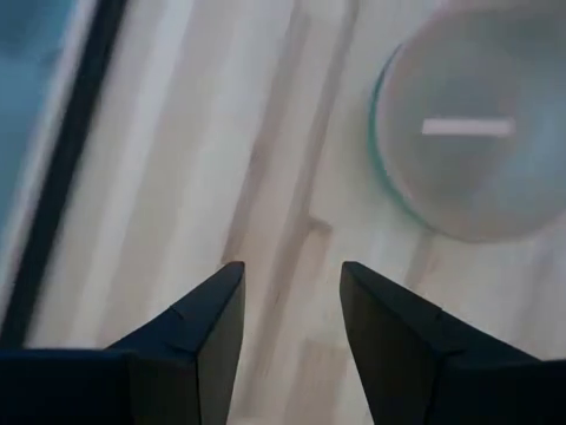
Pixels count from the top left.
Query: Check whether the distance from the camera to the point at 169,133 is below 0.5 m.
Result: Yes.
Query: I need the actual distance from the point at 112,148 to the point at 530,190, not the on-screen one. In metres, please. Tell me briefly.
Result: Around 0.368 m, point to point.
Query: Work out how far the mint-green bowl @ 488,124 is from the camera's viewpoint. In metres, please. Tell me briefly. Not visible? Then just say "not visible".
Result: Somewhere near 0.344 m.
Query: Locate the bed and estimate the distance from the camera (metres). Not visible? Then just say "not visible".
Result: not visible
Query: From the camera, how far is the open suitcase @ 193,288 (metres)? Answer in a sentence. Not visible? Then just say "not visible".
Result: not visible
